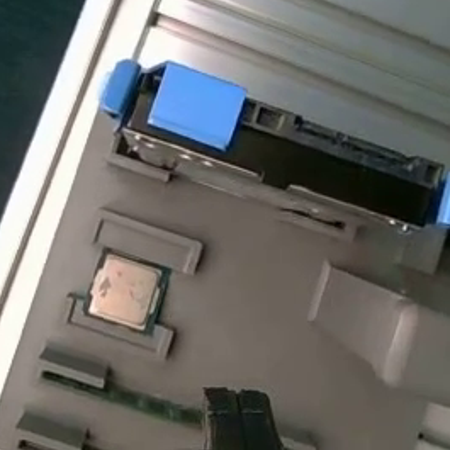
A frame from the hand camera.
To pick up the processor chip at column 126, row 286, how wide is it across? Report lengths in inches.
about 1.4in
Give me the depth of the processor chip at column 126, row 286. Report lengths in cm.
about 34.6cm
